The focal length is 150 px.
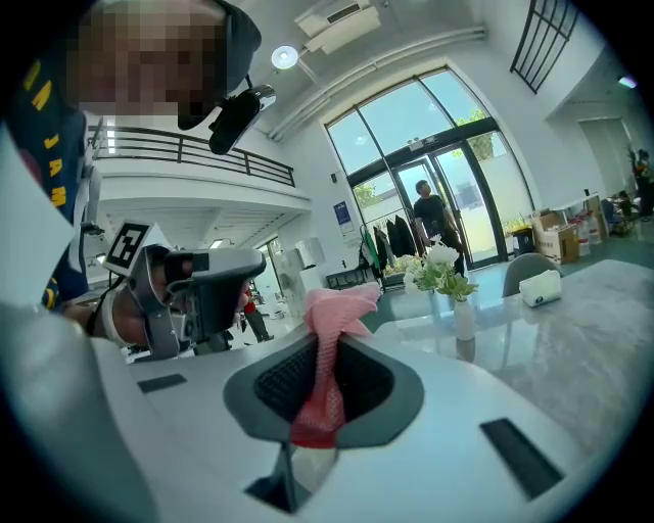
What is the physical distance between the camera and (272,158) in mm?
3279

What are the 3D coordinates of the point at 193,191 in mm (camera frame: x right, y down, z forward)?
(-1744, -869, 1547)

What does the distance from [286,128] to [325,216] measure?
2.586 m

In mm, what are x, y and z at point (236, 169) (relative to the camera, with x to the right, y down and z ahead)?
(-1715, -1693, 2444)

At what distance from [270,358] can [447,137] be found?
4029mm

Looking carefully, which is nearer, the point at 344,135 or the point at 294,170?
the point at 344,135

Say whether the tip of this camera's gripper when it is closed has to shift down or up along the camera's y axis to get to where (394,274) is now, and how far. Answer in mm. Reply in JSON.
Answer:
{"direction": "down", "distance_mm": 326}

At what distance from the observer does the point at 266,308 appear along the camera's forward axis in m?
4.231

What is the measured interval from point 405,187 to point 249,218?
364.6 centimetres

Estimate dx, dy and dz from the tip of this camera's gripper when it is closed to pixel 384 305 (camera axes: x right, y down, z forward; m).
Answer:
(1.040, 0.806, 2.439)

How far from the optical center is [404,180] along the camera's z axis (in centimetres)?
282.1

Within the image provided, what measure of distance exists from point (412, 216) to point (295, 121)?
3588 mm

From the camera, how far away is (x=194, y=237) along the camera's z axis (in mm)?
3111

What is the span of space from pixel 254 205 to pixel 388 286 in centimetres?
318.5

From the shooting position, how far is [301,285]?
356.2 cm

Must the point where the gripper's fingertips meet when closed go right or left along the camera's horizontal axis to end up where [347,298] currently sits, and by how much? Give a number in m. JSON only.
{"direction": "right", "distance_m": 0.023}

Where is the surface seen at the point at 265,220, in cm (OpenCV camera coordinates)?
(-168.7, -103.3, 399.6)

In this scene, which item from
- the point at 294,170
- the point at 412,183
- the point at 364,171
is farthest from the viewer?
the point at 294,170

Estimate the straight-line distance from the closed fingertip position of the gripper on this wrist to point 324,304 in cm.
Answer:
2.0

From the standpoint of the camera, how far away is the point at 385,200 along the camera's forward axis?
3064mm

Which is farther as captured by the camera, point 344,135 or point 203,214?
point 344,135

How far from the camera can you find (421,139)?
2.394 m

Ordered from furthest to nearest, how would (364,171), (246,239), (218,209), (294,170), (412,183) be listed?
(246,239)
(294,170)
(364,171)
(412,183)
(218,209)

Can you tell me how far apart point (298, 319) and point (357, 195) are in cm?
330.6

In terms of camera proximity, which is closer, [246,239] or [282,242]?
[282,242]

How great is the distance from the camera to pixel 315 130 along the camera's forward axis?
3265 millimetres

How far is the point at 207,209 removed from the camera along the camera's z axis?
243.3 centimetres
